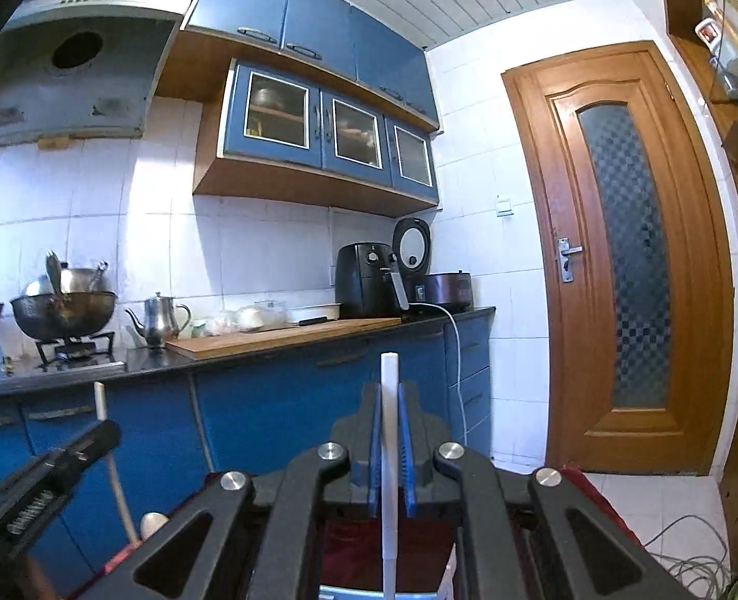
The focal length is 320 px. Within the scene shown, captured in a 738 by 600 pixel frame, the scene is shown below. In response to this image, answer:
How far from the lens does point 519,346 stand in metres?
1.280

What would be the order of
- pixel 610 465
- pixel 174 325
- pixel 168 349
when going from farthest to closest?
pixel 610 465
pixel 174 325
pixel 168 349

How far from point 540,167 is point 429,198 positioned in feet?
1.812

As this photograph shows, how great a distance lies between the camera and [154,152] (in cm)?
86.1

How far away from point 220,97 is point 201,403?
3.013 ft

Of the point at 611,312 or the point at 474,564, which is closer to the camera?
the point at 474,564

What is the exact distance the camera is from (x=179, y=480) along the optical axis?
1.501 feet

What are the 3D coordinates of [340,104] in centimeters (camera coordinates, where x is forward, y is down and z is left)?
(108.2, -77.3, 12.1)

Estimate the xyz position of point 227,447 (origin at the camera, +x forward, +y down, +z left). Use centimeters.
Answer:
(54.3, 29.4, 29.0)

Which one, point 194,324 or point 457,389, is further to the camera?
point 457,389

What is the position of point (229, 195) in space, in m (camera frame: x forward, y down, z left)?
(1.068, -0.396, 0.529)

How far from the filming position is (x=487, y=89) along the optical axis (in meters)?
1.260

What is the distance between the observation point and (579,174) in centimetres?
101.0

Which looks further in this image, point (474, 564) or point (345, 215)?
point (345, 215)

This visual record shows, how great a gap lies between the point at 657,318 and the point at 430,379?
93.4 cm

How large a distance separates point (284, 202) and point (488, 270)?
94.8 cm

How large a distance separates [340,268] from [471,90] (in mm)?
1159

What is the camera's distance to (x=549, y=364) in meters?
1.180

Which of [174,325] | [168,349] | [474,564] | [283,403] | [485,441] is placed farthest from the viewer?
[485,441]

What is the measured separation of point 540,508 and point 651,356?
52.56 inches

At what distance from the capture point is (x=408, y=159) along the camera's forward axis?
1362 millimetres

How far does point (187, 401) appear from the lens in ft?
1.647

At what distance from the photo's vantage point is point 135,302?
821mm
